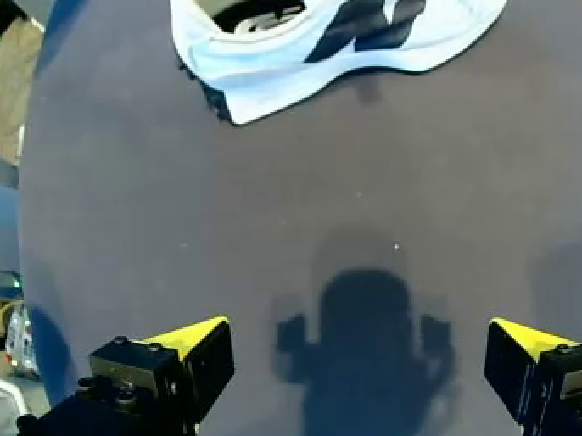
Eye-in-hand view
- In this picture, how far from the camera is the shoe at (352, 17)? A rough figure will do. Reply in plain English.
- Around 21 centimeters.
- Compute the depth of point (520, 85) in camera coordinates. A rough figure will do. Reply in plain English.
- Estimated at 25 centimeters.
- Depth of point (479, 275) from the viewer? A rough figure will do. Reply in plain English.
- Maybe 24 centimeters.
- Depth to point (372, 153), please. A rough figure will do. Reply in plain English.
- Its depth is about 26 centimeters.
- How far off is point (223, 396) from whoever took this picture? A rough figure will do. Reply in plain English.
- Roughly 26 centimeters.
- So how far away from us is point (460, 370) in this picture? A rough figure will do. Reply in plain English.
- Depth: 23 centimeters.
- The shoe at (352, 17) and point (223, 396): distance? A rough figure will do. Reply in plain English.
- It's about 30 centimeters.
